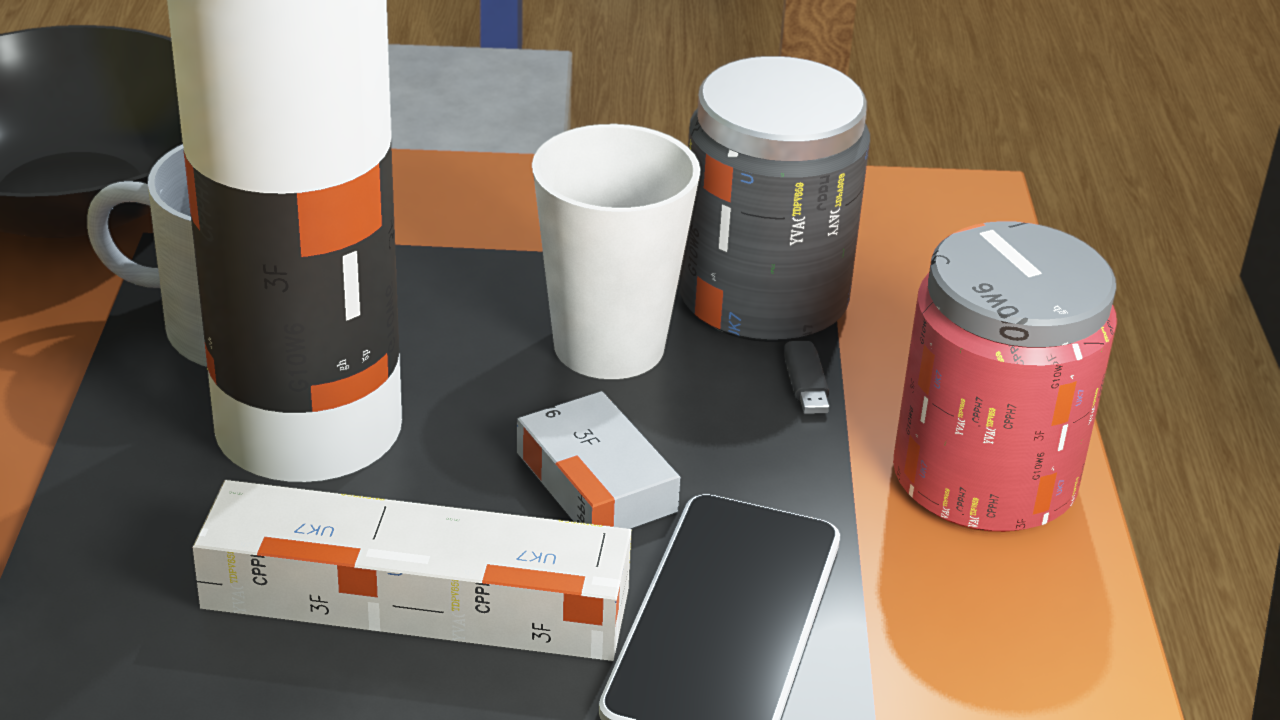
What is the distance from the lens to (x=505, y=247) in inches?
42.52

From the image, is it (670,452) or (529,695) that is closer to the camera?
(529,695)

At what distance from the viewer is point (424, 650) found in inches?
32.65

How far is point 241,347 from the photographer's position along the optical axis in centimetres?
87.3

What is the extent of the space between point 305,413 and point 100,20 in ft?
8.212

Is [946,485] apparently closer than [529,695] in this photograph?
No

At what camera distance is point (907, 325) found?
1037 mm

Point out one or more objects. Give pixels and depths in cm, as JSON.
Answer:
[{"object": "cup", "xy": [613, 248], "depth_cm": 92.8}, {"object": "jar", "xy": [1004, 375], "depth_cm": 84.9}]

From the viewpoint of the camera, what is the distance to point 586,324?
96.3cm

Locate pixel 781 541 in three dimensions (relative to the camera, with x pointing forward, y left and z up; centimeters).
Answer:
(88.1, -6.3, -8.0)

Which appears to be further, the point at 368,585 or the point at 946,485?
the point at 946,485

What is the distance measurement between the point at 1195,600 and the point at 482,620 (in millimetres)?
1562

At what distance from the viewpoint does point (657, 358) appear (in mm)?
994

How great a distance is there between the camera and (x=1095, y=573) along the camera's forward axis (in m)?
0.888

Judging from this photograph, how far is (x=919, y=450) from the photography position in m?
0.900

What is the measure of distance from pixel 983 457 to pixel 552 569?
0.659ft

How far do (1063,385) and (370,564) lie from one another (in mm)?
304

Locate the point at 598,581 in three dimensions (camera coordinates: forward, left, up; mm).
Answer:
(814, 17, -91)
